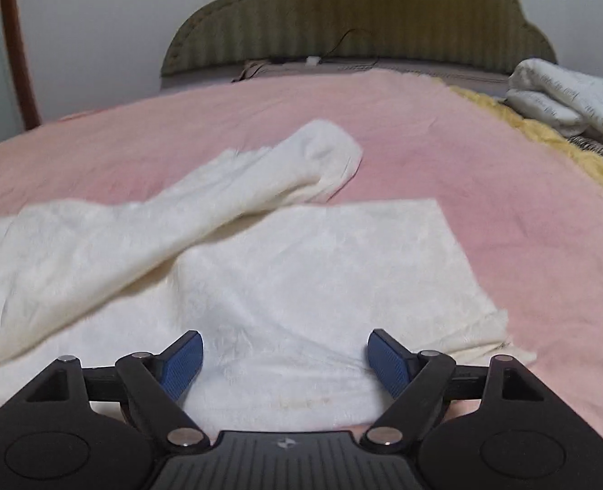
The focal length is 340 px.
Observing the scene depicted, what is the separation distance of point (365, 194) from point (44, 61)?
1719 mm

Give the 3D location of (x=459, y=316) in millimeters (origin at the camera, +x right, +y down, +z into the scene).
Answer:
(82, 36, 158)

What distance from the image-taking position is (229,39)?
3.855 feet

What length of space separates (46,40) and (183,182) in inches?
63.05

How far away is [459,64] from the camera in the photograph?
1.329m

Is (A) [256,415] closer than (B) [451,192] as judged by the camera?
Yes

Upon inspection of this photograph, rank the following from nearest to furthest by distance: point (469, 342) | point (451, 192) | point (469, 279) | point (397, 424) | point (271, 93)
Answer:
point (397, 424), point (469, 342), point (469, 279), point (451, 192), point (271, 93)

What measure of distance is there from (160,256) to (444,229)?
0.597ft

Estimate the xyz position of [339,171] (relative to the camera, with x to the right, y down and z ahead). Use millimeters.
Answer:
(31, -59, 267)

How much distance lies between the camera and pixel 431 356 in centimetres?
9.7

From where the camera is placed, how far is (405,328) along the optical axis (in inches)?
6.12

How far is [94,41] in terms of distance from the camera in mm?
1093

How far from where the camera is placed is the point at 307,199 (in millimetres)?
241

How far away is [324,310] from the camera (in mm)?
165

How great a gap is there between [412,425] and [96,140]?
1.764 ft

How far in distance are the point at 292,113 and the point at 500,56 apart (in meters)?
1.572

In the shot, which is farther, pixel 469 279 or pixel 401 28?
pixel 401 28

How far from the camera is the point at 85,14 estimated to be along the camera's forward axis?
100.5 cm

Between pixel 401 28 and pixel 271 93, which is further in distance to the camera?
pixel 401 28

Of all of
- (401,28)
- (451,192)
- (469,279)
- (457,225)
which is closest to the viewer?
(469,279)

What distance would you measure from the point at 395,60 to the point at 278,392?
5.000ft

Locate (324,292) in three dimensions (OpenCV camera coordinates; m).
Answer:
(0.012, 0.024, 0.174)

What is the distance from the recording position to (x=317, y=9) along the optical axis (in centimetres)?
113.9
